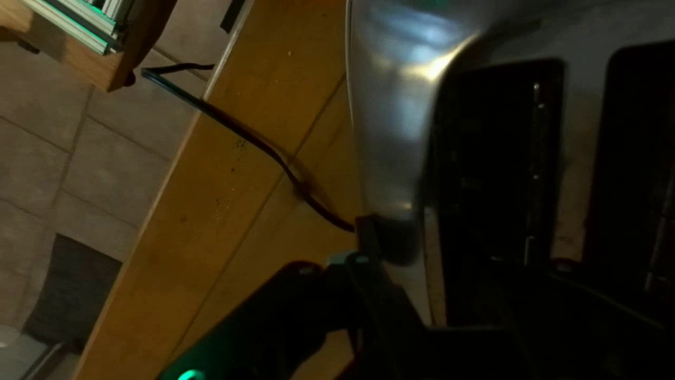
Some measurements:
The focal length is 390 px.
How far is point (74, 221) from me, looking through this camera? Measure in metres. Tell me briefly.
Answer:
The estimated depth of point (74, 221) from the camera is 1.318m.
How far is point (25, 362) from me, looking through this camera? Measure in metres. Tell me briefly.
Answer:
The estimated depth of point (25, 362) from the camera is 1.559m.
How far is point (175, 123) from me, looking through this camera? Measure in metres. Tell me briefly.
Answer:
The estimated depth of point (175, 123) from the camera is 1.139m.
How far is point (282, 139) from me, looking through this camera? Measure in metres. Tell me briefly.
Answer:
The estimated depth of point (282, 139) from the camera is 0.300m.
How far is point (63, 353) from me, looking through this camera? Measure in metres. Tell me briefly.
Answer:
The estimated depth of point (63, 353) from the camera is 1.621m.
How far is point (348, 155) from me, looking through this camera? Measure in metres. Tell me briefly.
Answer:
The estimated depth of point (348, 155) from the camera is 0.305m.
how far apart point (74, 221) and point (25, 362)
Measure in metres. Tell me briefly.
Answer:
Point (74, 221) and point (25, 362) are 0.729m apart.
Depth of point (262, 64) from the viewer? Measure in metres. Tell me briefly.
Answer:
Point (262, 64) is at a depth of 0.274m.
